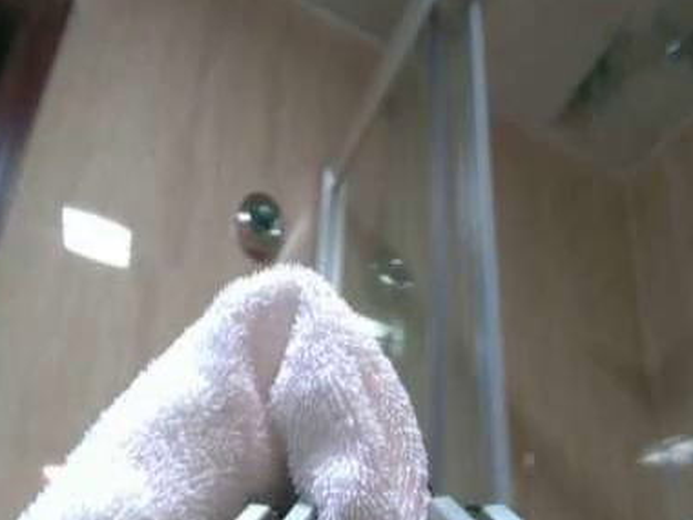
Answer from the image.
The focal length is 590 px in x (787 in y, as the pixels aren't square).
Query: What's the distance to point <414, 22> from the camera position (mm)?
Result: 919
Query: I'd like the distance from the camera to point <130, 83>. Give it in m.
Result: 1.11
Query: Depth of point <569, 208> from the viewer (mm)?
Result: 1505
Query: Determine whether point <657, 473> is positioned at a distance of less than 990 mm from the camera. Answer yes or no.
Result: No
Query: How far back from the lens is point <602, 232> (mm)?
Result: 1519
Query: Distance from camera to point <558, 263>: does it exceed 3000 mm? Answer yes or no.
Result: No
